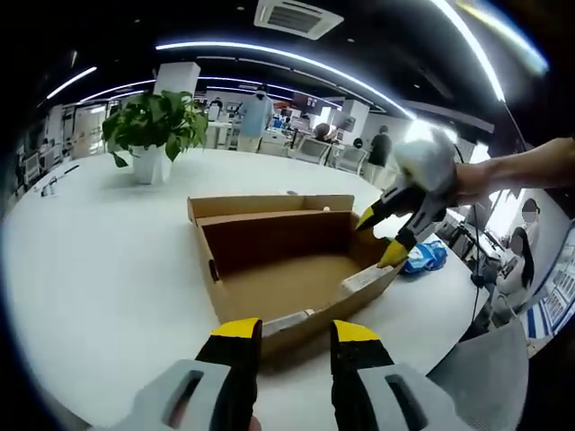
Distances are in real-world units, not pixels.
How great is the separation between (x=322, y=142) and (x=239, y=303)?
7.985 ft

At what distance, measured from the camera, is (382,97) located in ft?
10.87

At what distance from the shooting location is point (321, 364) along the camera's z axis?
19.2 centimetres

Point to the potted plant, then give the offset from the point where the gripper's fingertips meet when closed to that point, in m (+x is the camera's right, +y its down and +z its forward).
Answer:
[154,126], offset (-0.358, -0.323, 0.196)

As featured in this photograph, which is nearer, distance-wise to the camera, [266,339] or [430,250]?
[266,339]

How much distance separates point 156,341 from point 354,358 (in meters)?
0.22

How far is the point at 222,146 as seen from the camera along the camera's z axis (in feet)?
9.34

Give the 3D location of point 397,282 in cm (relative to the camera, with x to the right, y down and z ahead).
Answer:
(22.3, 10.8, 36.5)

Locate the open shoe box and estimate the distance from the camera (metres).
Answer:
(287, 270), 0.313 metres

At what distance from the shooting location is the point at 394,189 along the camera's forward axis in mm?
268

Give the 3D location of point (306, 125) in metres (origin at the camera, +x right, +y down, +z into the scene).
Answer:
(0.183, -1.837, 2.846)

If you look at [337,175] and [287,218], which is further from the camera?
[337,175]

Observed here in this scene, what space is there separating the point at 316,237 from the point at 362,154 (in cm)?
303.1

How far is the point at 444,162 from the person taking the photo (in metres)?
0.17

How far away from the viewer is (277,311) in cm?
24.2

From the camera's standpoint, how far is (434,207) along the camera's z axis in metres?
0.20

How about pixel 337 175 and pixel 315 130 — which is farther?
pixel 315 130

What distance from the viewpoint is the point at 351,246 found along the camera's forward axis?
1.245ft

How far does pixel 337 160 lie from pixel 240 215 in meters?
3.06

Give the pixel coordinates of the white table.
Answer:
(108, 270)
